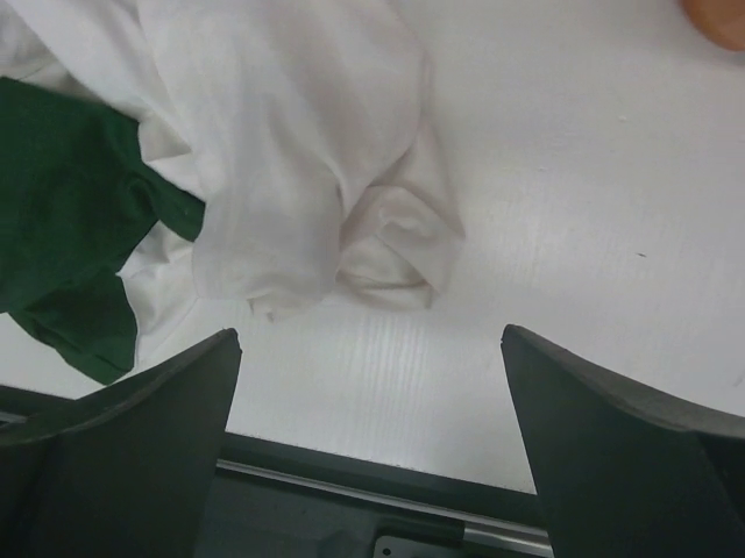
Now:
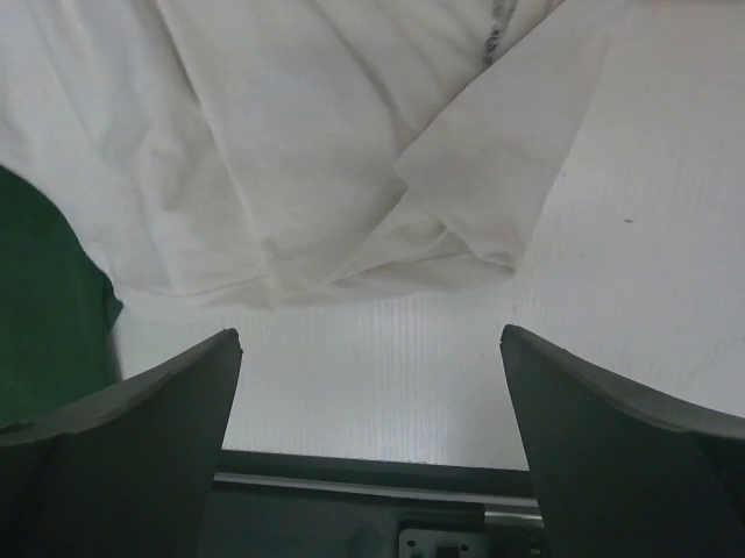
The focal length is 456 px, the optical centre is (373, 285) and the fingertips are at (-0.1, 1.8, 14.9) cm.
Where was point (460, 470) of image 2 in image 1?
[446, 482]
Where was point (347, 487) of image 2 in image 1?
[329, 487]
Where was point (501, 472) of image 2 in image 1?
[485, 490]
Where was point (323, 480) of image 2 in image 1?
[306, 477]
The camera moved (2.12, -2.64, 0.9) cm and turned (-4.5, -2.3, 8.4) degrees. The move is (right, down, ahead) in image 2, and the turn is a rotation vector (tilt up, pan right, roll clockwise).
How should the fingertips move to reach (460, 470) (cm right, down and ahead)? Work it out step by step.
In image 1: (446, 482)
Lens distortion: small
Without the rotation = (446, 482) rotated by (4.5, 2.3, -8.4) degrees = (487, 429)
Disparity in y = 429 − 470 = -41 px
Pixels from centre = 429 − 285 = 144 px
Depth = (focal length × move down − pixels from centre × move ahead) / disparity = (456 × (-2.64) − 144 × 0.9) / (-41) = (-1203.84 − 129.6) / (-41) = -1333.44 / (-41) = 32.5 cm
Right of the camera ≈ 6.2 cm
Down from the camera ≈ 13.3 cm
From the fingertips = (right, down, depth) − fingertips = (6.2, 13.3, 32.5) − (-0.1, 1.8, 14.9) = (6.3, 11.5, 17.6) cm
Between the fingers? no
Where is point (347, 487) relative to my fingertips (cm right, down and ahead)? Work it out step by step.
In image 1: (329, 487)
Lens distortion: small
Without the rotation = (329, 487) rotated by (4.5, 2.3, -8.4) degrees = (375, 448)
Disparity in y = 448 − 487 = -39 px
Pixels from centre = 448 − 285 = 163 px
Depth = (focal length × move down − pixels from centre × move ahead) / disparity = (456 × (-2.64) − 163 × 0.9) / (-39) = (-1203.84 − 146.7) / (-39) = -1350.54 / (-39) = 34.6 cm
Right of the camera ≈ -2.0 cm
Down from the camera ≈ 15.5 cm
From the fingertips = (right, down, depth) − fingertips = (-2.0, 15.5, 34.6) − (-0.1, 1.8, 14.9) = (-1.9, 13.7, 19.7) cm
Between the fingers? no
